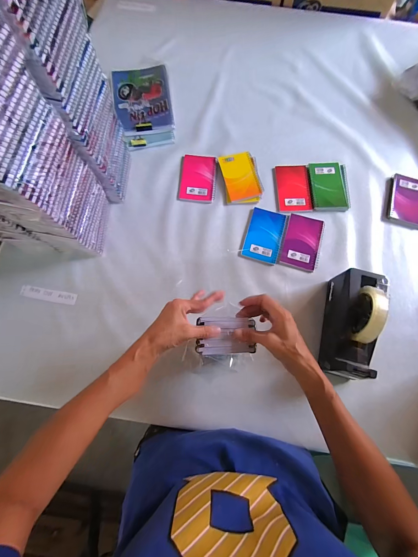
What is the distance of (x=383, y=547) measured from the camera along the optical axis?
0.968 ft

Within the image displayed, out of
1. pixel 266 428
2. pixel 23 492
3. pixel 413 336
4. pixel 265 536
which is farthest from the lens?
pixel 413 336

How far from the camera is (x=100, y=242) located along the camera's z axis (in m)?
0.57

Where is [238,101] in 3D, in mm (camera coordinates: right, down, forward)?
(84, -507, 728)

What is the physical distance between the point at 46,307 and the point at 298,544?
1.862ft

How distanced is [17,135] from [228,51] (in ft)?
2.48

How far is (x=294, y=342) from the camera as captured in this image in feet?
1.21

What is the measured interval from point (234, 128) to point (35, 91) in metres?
0.52

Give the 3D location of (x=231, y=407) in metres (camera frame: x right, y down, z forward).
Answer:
(0.044, 0.256, 0.506)

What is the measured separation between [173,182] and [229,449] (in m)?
0.58

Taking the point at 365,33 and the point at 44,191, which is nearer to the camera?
the point at 44,191

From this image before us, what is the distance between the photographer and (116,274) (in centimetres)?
56.9

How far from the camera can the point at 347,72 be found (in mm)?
766

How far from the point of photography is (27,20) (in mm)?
264

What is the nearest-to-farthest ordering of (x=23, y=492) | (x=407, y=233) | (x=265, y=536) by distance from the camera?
(x=265, y=536) → (x=23, y=492) → (x=407, y=233)

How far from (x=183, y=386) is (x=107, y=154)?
0.48m

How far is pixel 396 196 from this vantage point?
64.6 cm

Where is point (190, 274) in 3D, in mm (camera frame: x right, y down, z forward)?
(-42, -10, 577)

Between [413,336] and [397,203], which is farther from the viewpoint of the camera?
[397,203]

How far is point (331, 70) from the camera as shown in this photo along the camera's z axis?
76.9cm

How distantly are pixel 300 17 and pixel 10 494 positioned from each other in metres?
1.31

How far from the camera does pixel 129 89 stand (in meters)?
0.71

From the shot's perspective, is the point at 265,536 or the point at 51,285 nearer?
the point at 265,536
